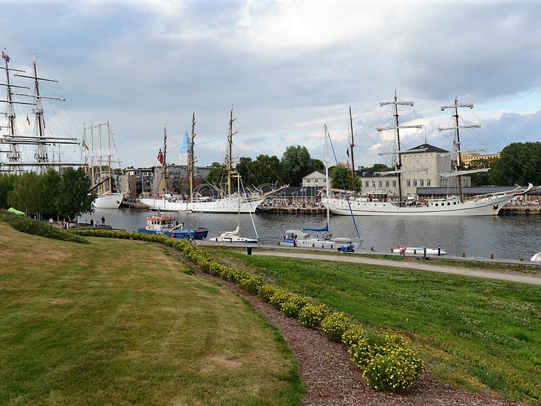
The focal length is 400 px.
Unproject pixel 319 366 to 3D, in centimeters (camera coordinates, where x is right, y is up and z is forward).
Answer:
(113, -373, 921)

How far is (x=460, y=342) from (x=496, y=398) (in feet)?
17.1

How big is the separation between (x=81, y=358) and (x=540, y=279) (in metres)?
24.7

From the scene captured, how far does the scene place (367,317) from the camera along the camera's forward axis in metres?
14.8

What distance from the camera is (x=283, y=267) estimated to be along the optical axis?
23.6 metres

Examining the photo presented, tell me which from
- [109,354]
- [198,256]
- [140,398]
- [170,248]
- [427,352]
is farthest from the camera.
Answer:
[170,248]

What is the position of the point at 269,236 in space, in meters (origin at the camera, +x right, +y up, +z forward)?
(-0.19, -5.09, 61.22)

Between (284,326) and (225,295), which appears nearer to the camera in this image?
(284,326)

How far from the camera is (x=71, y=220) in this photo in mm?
59912

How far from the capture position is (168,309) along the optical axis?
40.5ft

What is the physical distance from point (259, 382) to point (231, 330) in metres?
3.04

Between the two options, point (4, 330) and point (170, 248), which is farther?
point (170, 248)

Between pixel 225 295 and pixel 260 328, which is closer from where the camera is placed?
pixel 260 328

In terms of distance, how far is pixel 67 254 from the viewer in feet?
66.0

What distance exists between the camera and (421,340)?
12.8 meters

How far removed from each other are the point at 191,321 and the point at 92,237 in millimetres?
26220

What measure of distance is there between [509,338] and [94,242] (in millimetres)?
25070

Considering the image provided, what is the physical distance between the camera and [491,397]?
26.7 ft

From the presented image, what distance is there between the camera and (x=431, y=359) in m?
10.4

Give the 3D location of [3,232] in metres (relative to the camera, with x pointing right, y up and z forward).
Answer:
(-14.62, -1.63, 22.30)

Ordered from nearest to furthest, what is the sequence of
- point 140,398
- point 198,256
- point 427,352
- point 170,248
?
point 140,398 → point 427,352 → point 198,256 → point 170,248

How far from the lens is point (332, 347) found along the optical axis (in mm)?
10404

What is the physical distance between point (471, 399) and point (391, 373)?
1.62m
